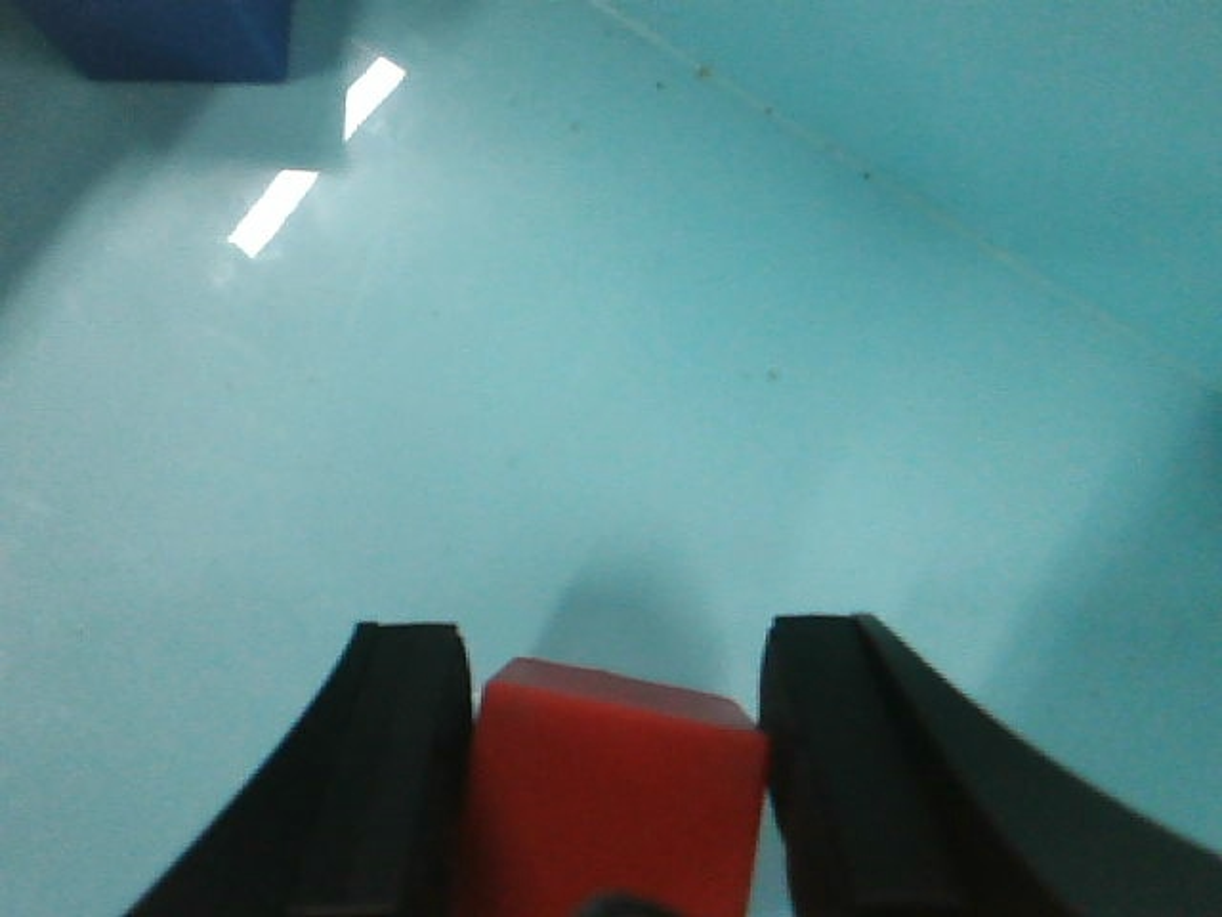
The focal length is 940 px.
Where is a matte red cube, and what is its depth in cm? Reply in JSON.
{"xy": [613, 782], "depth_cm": 9.9}
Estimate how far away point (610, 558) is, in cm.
16.3
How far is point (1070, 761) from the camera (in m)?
0.159
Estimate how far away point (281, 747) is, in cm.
9.0
